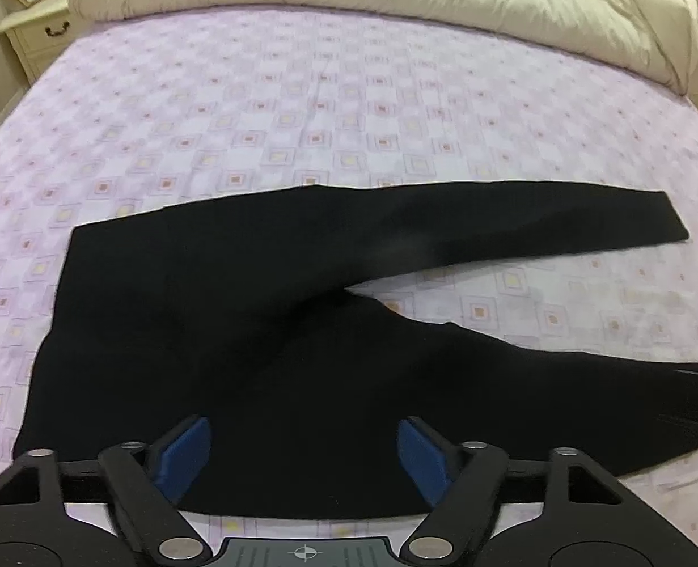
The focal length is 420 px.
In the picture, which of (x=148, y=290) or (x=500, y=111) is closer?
(x=148, y=290)

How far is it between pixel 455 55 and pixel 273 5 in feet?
1.321

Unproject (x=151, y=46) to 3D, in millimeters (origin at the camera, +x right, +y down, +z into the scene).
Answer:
(-360, -464, 643)

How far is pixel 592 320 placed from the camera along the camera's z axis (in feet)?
1.252

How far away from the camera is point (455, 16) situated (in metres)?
0.740

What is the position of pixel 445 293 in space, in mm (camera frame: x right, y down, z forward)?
(89, 8, 378)

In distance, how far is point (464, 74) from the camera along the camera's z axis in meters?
0.618

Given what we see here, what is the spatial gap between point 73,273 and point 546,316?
462 millimetres

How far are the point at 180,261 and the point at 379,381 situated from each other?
0.667 feet

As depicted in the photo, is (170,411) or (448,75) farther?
(448,75)

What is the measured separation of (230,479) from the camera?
266mm

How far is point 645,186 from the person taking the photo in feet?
1.712

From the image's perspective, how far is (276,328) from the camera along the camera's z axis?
0.331 meters

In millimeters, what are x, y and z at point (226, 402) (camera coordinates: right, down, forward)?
(-91, 88, 295)

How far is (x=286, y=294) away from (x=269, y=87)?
0.360m

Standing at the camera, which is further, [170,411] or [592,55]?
[592,55]

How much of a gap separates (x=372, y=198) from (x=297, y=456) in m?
0.261

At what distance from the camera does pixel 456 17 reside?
0.741 metres

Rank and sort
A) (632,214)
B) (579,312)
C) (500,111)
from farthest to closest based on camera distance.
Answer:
1. (500,111)
2. (632,214)
3. (579,312)

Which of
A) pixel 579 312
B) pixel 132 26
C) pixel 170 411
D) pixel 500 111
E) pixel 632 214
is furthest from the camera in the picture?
pixel 132 26

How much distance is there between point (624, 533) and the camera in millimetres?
53

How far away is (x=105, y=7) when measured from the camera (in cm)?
72.1

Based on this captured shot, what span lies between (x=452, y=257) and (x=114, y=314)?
0.312m
